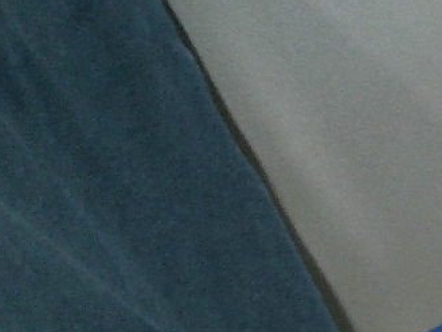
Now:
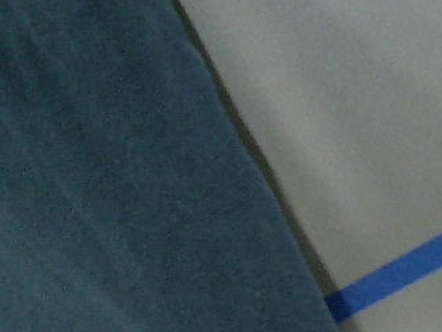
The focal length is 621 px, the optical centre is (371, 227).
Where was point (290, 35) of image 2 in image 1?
[318, 105]
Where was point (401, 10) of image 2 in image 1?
[430, 80]
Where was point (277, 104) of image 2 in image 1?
[304, 173]
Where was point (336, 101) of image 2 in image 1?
[364, 171]
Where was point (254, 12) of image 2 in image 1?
[282, 82]
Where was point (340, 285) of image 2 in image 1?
out of view
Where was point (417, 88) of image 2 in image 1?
out of view
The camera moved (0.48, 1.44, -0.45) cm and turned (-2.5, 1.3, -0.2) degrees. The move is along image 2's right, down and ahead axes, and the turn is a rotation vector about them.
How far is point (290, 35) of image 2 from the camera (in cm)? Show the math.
Match in image 1: (318, 105)
Lens distortion: small
With the camera's turn undone = (318, 105) rotated by (2.5, -1.3, 0.2) degrees = (304, 76)
Shift in y = 76 − 35 = 41 px
Pixels from centre = 76 − 227 = -151 px
Depth = (focal length × move down − pixels from centre × move ahead) ÷ shift = (621 × 1.44 − (-151) × (-0.45)) ÷ 41 = (894.24 − 67.95) ÷ 41 = 826.29 ÷ 41 = 20.2 cm
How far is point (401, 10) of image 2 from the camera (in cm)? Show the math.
Match in image 1: (430, 80)
Lens distortion: small
With the camera's turn undone = (430, 80) rotated by (2.5, -1.3, 0.2) degrees = (417, 52)
Shift in y = 52 − 10 = 42 px
Pixels from centre = 52 − 227 = -175 px
Depth = (focal length × move down − pixels from centre × move ahead) ÷ shift = (621 × 1.44 − (-175) × (-0.45)) ÷ 42 = (894.24 − 78.75) ÷ 42 = 815.49 ÷ 42 = 19.4 cm
